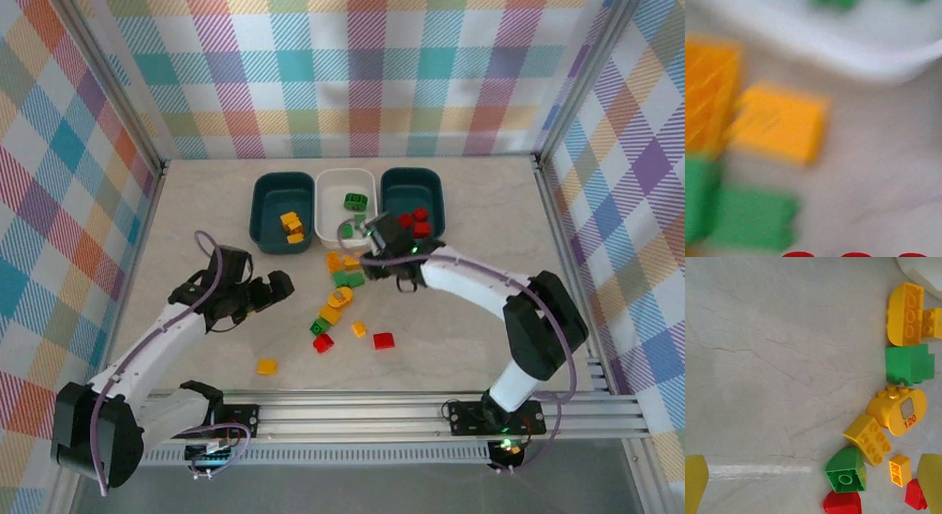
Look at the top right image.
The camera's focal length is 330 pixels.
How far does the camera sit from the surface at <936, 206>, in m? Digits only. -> 0.178
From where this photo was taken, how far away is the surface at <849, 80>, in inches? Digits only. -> 7.9
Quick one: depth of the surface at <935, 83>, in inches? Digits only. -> 7.7
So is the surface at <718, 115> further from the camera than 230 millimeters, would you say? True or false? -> false
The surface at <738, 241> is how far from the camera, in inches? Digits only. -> 6.7
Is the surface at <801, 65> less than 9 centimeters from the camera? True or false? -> false
